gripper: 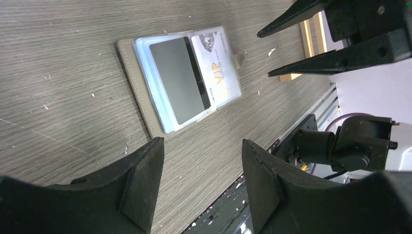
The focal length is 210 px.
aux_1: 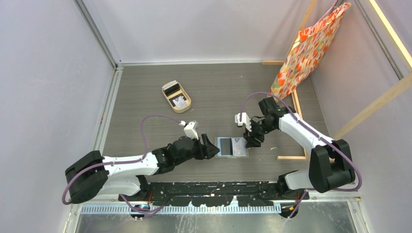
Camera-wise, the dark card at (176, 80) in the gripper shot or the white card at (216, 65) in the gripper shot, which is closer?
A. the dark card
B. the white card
A. the dark card
